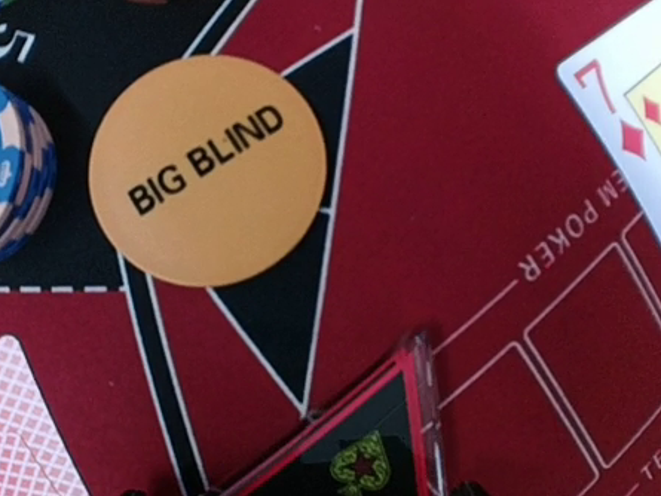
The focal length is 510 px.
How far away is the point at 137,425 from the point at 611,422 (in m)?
0.11

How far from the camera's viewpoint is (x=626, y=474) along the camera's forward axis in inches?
4.30

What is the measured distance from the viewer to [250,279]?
0.333 ft

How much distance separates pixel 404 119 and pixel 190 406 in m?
0.07

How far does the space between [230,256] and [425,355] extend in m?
0.04

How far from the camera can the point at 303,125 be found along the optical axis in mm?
102

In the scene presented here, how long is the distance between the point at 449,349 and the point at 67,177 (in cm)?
8.9

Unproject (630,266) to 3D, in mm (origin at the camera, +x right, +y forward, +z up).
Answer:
(76, 114, -4)

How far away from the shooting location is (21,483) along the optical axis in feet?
0.29

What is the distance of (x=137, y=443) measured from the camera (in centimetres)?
9.5

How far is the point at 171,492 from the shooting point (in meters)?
0.10

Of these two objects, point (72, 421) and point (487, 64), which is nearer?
point (72, 421)

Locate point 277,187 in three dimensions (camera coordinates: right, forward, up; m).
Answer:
(-0.011, 0.100, 0.012)

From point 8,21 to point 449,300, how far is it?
0.12 meters

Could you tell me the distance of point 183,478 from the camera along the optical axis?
9.5 centimetres

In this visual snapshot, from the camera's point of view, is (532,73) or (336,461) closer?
(336,461)

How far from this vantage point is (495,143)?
11.2 centimetres

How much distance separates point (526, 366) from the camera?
0.11 meters

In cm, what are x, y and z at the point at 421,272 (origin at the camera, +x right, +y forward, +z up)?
(1.9, 10.6, -0.5)

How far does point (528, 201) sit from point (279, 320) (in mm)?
62
